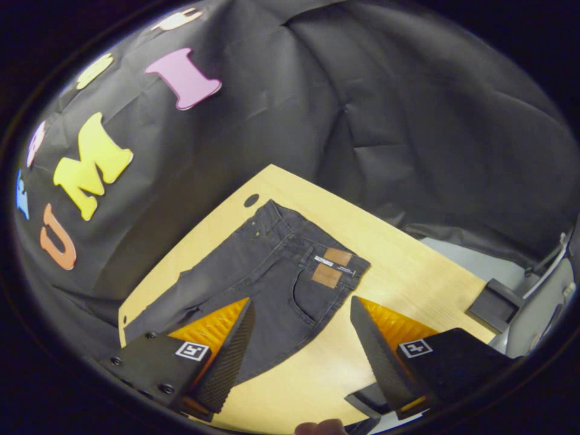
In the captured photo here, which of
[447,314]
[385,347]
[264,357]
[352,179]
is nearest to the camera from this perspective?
[385,347]

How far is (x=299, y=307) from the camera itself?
24.8 cm

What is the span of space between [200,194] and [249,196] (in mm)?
183

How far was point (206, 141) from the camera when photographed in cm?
54.3

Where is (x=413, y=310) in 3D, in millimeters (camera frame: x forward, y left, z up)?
(174, -149, -128)

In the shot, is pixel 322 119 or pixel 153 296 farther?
pixel 322 119

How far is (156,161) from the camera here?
48.6 cm

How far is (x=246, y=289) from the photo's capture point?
1.064 ft

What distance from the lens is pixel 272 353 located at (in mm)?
213

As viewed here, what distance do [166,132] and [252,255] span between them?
1.645 feet

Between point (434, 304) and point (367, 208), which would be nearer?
point (434, 304)

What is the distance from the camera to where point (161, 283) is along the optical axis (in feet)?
1.753

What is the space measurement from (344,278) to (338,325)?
0.076 metres

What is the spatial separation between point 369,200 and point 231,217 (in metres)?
0.745

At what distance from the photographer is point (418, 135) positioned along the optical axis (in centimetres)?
53.5

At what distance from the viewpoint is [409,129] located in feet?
1.781

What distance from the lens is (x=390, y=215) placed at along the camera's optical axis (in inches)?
38.90

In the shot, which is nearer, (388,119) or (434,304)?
(434,304)

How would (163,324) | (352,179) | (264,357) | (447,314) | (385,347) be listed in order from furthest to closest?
1. (352,179)
2. (163,324)
3. (264,357)
4. (447,314)
5. (385,347)

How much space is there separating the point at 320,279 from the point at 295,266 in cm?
5.6

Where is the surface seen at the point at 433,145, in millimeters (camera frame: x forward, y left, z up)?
(518, -519, 308)

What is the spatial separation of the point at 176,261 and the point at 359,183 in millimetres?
890

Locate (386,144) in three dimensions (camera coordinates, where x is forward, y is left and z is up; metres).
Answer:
(0.677, -0.392, 0.346)
